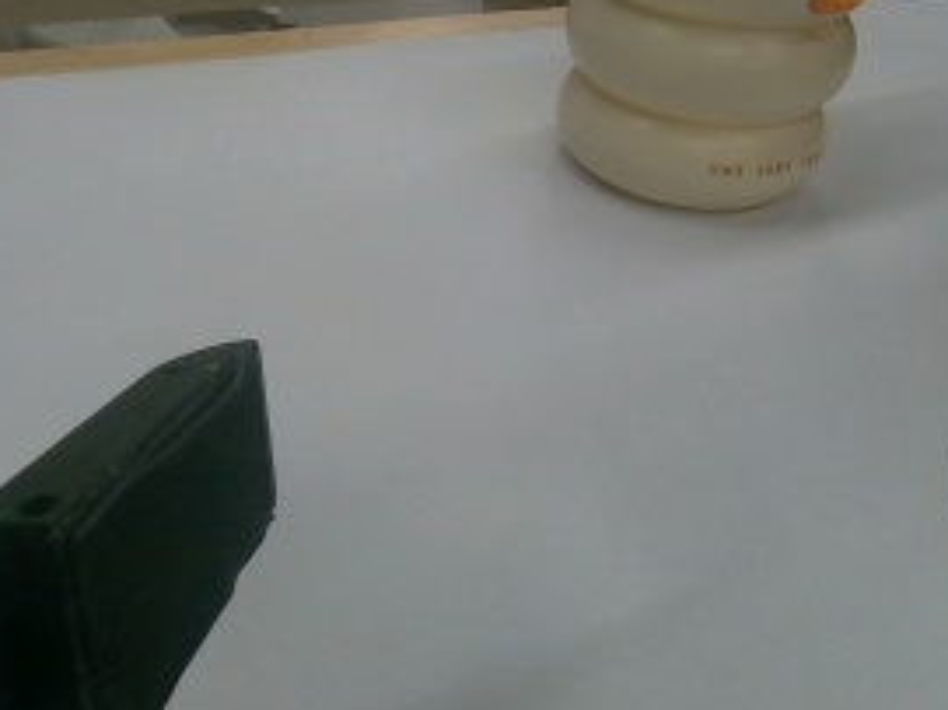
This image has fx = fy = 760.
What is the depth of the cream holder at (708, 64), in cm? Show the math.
Actual size ≈ 9.2 cm
Edge pixels: (575, 59), (851, 59)
Size in pixels = 851 - 575 = 276 px
Depth = focal length * actual size / size in pixels = 760 * 9.2 / 276 = 25.3 cm
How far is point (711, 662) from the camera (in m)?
0.142
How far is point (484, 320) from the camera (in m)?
0.218
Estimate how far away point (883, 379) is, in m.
0.211
